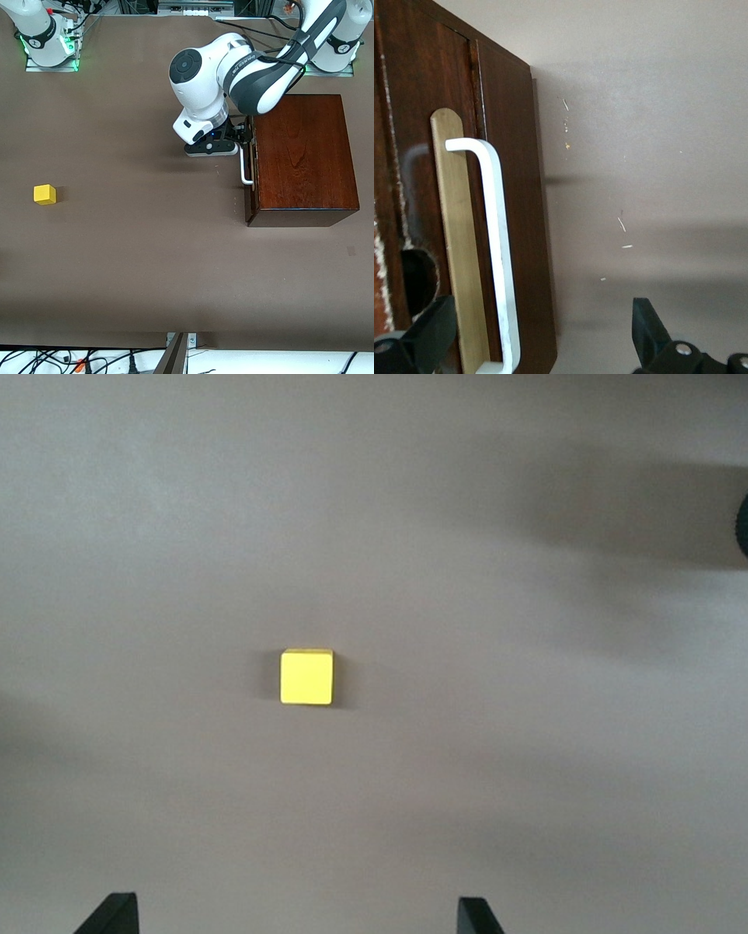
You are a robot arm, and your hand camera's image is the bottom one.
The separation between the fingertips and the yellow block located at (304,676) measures 37.8 centimeters.
